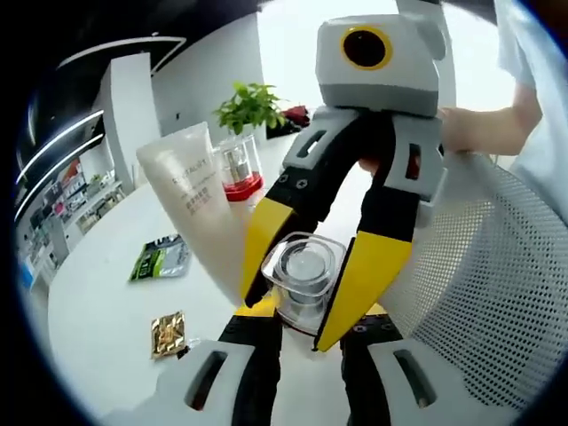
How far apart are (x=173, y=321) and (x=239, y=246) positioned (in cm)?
15.8

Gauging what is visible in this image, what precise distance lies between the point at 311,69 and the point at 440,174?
7.894ft

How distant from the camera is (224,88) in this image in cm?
192.9

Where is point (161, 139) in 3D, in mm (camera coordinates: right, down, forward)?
(-81, -45, 78)

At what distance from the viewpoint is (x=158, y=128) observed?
1824 millimetres

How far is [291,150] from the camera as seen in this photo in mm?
104

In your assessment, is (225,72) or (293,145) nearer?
(293,145)

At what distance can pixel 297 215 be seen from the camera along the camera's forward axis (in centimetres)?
8.6

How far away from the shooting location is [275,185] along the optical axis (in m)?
0.09

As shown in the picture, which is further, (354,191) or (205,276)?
(354,191)

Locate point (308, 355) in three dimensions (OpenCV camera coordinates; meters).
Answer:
(0.006, 0.129, 0.142)

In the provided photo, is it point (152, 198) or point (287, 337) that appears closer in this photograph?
point (287, 337)

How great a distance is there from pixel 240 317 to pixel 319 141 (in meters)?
0.10

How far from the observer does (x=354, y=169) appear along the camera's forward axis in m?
0.48

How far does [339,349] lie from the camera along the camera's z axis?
143mm

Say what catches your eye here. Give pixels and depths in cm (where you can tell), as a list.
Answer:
- white mesh basket [479,266]
- green sachet [160,260]: 26.2 cm
- white tube [191,191]: 10.2 cm
- white table [98,302]
- small clear jar [303,272]
- potted plant [251,106]: 78.4 cm

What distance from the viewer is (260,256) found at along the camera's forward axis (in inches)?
3.14

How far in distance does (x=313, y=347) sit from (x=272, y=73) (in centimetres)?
255.8
